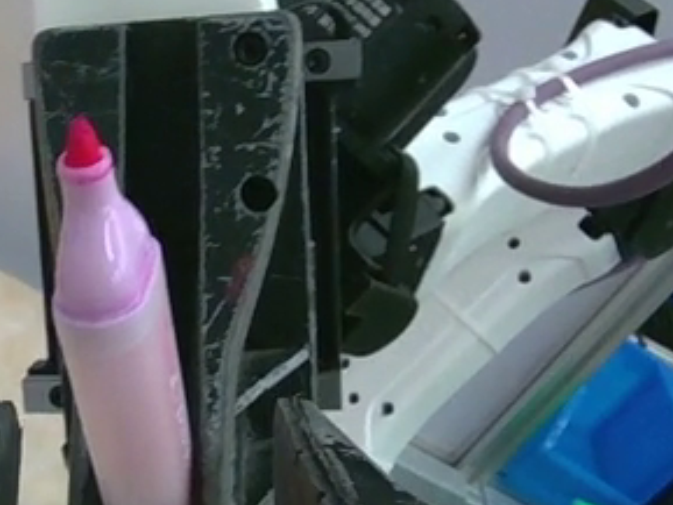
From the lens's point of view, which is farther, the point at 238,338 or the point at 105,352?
the point at 238,338

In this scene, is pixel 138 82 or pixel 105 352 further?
pixel 138 82

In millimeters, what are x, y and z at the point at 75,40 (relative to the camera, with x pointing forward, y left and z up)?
(217, 58, 47)

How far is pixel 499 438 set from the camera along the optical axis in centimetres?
94.9

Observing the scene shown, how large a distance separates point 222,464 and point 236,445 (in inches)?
0.50

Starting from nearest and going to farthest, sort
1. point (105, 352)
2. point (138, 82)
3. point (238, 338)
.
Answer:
point (105, 352), point (238, 338), point (138, 82)

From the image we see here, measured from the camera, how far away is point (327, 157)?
0.247 m

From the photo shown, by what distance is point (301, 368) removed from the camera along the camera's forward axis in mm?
229

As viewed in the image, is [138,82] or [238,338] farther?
[138,82]

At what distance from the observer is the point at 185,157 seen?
21.1 centimetres

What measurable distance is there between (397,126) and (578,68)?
0.605 ft

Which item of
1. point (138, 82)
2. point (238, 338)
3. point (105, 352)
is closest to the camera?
point (105, 352)

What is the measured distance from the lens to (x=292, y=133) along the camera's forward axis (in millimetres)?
216

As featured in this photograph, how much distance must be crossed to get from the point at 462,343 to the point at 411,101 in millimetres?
262

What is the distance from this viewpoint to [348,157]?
1.056 feet

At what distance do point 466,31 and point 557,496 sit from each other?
0.763 metres

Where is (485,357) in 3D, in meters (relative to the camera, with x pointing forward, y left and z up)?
(0.569, -0.077, -0.057)

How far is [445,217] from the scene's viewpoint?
40.8 centimetres

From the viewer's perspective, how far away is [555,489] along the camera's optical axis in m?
0.992

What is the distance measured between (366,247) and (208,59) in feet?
0.491

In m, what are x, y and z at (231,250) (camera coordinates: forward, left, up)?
(0.201, 0.021, 0.000)

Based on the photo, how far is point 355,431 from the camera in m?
0.555

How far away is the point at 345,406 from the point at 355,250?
8.53 inches
